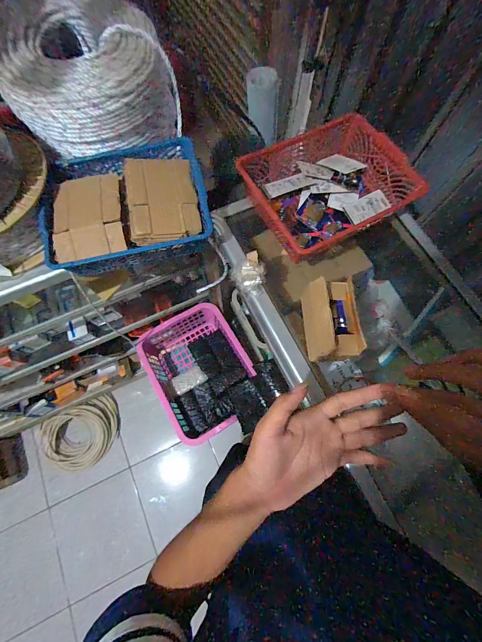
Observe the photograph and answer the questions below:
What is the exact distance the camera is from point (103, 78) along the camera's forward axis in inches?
17.07

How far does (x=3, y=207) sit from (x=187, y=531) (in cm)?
56.5

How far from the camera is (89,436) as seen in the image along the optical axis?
4.277ft

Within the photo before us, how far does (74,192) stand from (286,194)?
39.9cm

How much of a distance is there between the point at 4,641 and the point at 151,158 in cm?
184.3

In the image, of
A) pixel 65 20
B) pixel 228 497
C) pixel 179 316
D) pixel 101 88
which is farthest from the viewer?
pixel 179 316

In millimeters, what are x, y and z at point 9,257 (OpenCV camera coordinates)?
(-428, -117, 502)

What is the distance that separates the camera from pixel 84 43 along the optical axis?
527 mm

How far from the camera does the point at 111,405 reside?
4.460 feet

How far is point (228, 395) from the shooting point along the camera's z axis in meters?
0.94

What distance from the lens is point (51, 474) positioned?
4.037 ft

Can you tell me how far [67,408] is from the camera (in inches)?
49.55

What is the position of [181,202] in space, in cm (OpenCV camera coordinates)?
(-11.0, -22.2, 50.7)

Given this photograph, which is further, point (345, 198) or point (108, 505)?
point (108, 505)

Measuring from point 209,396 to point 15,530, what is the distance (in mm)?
1140

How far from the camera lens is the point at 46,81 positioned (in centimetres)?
43.6

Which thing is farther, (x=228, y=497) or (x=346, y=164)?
(x=346, y=164)

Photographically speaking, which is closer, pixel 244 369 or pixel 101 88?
pixel 101 88

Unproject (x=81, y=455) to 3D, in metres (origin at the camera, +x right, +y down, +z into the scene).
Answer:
(-0.749, 0.633, 1.279)

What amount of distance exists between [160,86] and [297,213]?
1.128ft

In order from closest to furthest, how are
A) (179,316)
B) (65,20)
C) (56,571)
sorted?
(65,20) < (179,316) < (56,571)

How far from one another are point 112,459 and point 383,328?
4.368 ft

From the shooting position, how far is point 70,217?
1.574ft
